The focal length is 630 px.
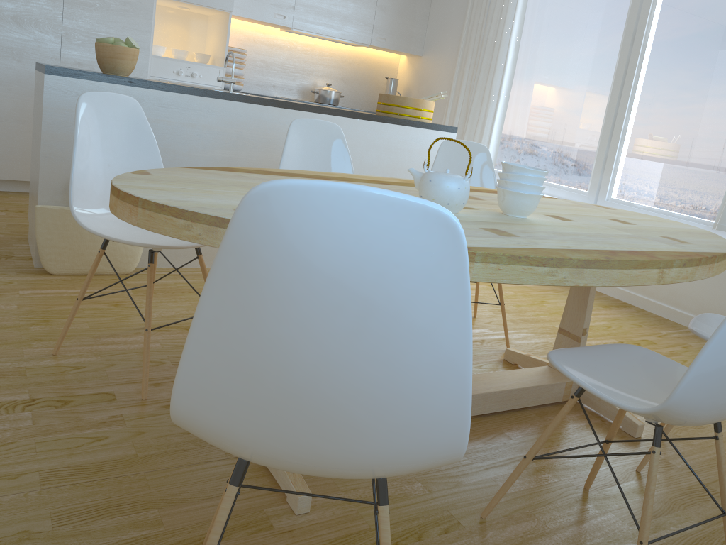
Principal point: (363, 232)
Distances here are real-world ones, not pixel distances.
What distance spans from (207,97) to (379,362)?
2691mm

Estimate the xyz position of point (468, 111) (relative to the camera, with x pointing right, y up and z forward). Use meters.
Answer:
(0.91, 1.03, 5.36)

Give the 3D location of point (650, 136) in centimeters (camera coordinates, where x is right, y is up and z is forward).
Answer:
(189, 63, 413)

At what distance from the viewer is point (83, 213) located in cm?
206

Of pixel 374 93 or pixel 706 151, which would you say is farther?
pixel 374 93

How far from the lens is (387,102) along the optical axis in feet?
13.2

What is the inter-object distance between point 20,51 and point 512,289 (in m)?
3.67

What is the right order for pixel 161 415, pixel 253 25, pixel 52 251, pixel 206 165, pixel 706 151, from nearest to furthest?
pixel 161 415
pixel 52 251
pixel 206 165
pixel 706 151
pixel 253 25

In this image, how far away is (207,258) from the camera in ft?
11.3

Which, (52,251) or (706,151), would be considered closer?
(52,251)

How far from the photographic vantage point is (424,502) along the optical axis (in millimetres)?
1659

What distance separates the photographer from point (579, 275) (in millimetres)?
1448

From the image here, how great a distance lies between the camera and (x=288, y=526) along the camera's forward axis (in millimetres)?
1483

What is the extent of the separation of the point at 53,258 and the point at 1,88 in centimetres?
205

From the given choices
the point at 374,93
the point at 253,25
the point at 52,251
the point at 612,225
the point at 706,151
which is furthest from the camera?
the point at 374,93

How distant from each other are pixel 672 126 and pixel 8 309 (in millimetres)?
3829

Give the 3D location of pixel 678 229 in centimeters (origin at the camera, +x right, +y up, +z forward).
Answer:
(116, 1, 230)

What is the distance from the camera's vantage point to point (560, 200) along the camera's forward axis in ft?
8.81

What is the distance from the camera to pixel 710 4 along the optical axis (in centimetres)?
381

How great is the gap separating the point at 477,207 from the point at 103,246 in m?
1.25

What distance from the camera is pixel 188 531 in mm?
1413

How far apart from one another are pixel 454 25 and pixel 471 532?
4.98 meters

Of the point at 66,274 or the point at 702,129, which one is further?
the point at 702,129
